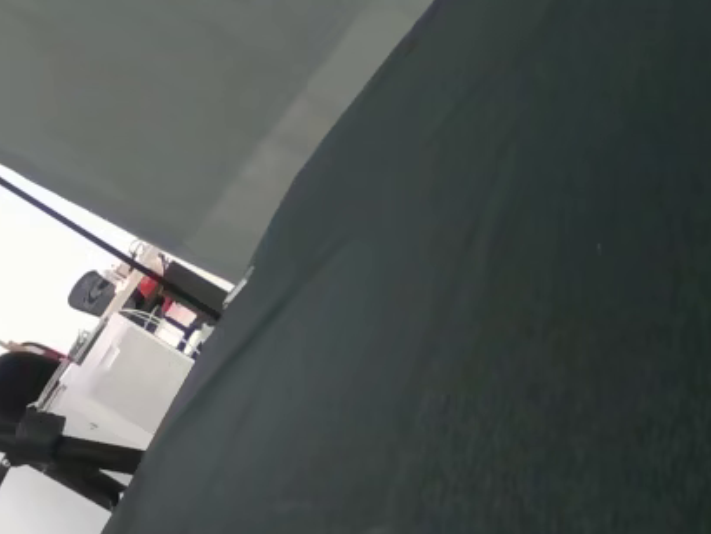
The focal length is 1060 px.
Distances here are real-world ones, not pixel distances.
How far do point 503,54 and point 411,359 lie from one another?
0.197 meters

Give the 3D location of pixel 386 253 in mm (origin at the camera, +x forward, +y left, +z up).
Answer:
(442, -13, 6)

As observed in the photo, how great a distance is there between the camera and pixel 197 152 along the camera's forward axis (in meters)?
2.243

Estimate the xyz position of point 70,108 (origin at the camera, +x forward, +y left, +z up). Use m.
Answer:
(2.210, 0.599, 0.333)

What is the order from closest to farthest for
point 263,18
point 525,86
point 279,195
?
1. point 525,86
2. point 263,18
3. point 279,195

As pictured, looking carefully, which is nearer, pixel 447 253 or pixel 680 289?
pixel 680 289

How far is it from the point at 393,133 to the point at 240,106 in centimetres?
154.5

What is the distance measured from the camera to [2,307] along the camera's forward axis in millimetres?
7055

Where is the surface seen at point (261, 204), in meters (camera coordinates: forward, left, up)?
(2.324, 0.206, 0.138)

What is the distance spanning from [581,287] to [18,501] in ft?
9.703

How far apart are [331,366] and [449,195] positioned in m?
0.080

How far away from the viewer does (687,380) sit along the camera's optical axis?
0.178m

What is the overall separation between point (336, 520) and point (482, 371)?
0.065m

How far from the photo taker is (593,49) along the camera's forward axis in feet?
1.133

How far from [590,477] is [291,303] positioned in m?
0.403

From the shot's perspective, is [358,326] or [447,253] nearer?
[447,253]

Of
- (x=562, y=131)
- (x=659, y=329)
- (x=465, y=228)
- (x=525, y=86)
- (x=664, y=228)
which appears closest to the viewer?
(x=659, y=329)

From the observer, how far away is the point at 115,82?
213.2 cm

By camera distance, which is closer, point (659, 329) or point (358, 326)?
point (659, 329)

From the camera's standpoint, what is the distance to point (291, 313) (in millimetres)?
564

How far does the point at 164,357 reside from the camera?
282.6cm

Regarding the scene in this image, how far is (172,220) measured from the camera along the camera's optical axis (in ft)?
7.978

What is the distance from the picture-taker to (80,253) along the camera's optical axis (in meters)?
7.448
